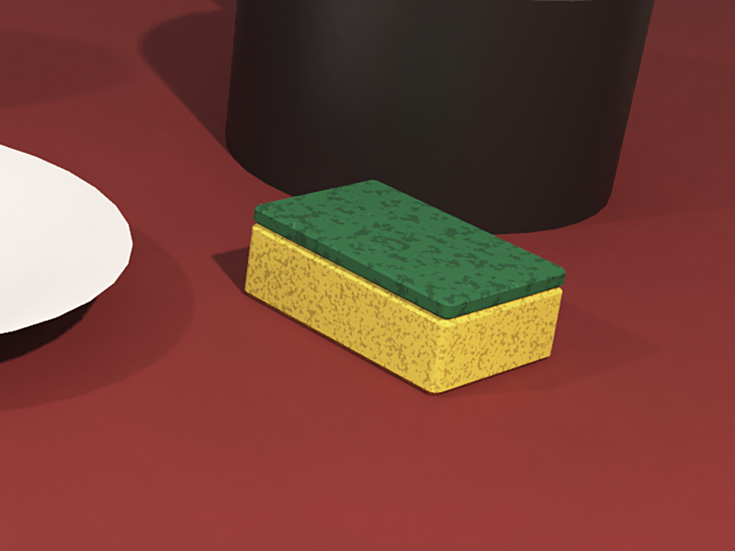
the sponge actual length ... 11 centimeters
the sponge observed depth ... 65 centimeters
